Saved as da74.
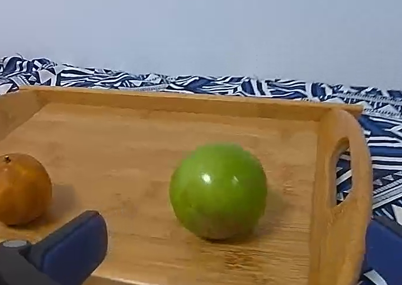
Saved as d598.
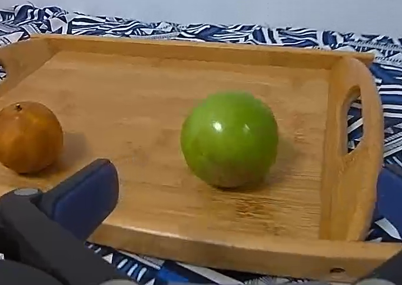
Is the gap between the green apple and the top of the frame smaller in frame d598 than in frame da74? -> Yes
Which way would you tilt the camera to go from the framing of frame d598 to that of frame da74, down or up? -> Up
